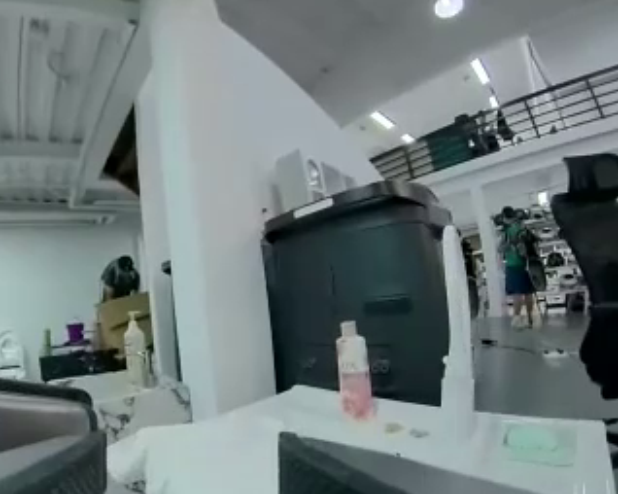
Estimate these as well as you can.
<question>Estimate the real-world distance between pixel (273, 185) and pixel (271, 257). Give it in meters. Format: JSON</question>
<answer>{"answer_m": 1.569}</answer>
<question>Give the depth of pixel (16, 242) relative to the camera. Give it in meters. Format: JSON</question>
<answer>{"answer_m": 2.607}</answer>
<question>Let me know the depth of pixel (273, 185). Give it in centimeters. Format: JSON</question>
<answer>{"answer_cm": 251.6}</answer>
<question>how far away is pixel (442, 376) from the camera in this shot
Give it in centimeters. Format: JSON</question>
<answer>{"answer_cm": 74.2}</answer>
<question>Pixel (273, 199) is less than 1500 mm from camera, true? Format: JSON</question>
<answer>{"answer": false}</answer>
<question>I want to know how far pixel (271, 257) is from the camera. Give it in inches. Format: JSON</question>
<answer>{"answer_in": 41.6}</answer>
